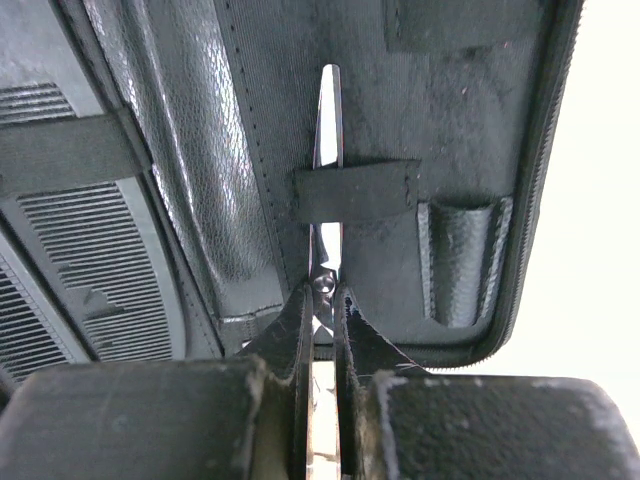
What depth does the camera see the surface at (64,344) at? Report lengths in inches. 6.2 in
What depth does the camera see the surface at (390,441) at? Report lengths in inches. 1.2 in
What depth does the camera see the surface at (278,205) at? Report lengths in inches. 5.3 in
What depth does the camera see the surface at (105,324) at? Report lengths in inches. 6.3 in
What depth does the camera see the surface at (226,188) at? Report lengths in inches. 5.2 in
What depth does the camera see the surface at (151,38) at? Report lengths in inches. 4.1 in
